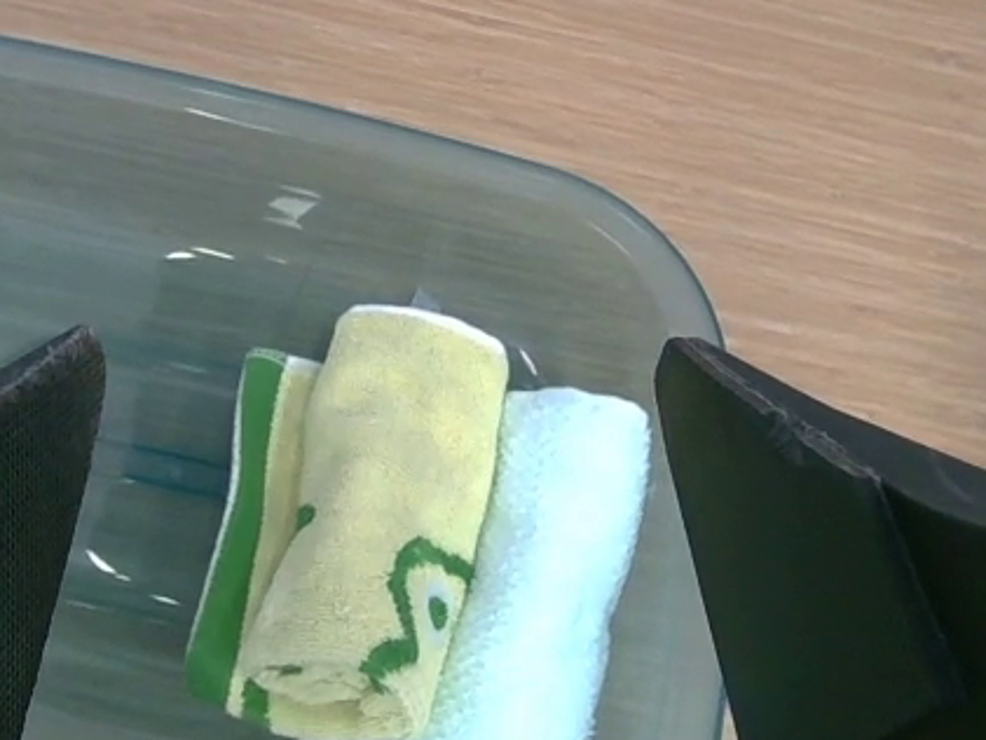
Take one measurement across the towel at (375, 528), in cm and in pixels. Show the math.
True size ≈ 5.9 cm
Opposite edges: (298, 507), (474, 555)
Size in pixels = √((474 − 298)² + (555 − 507)²) = 182 px
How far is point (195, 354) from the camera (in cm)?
36.8
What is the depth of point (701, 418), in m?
0.131
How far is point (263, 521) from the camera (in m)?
0.289
